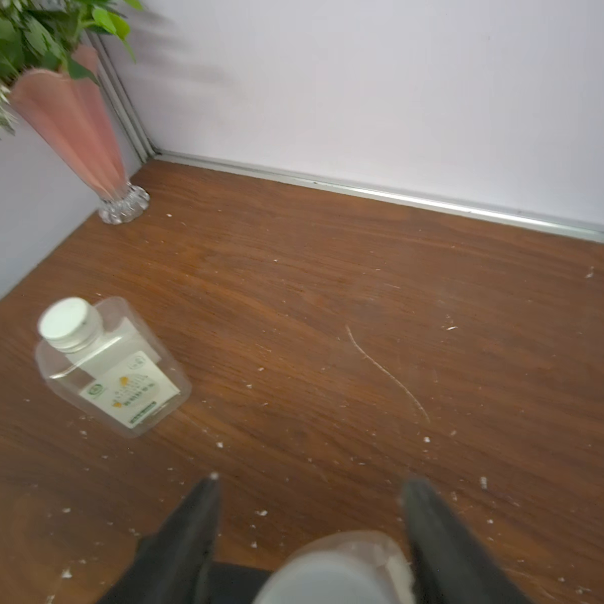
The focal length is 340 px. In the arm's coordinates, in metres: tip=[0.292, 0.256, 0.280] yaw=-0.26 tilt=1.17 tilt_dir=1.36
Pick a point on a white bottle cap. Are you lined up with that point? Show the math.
White bottle cap: pixel (70, 323)
Where the gripper would land if lowered straight down: (331, 573)
Gap right in the image ~ -0.193 m
Gap up in the image ~ 0.139 m
Image right, in the arm's axes = (cos(yaw), sin(yaw)) = (cos(-0.26), sin(-0.26)) = (0.966, -0.257)
Image up, in the arm's axes = (-sin(yaw), cos(yaw)) = (0.257, 0.966)
Move = gap right * image right + gap up * image up = -0.193 * (0.966, -0.257) + 0.139 * (0.257, 0.966) = (-0.151, 0.184) m
New position = tip + move = (0.292, 0.256) + (-0.151, 0.184) = (0.141, 0.440) m
Distance to move = sqrt((-0.151)**2 + 0.184**2) = 0.238 m
Lined up (within 0.02 m)? 0.238 >= 0.02, so no
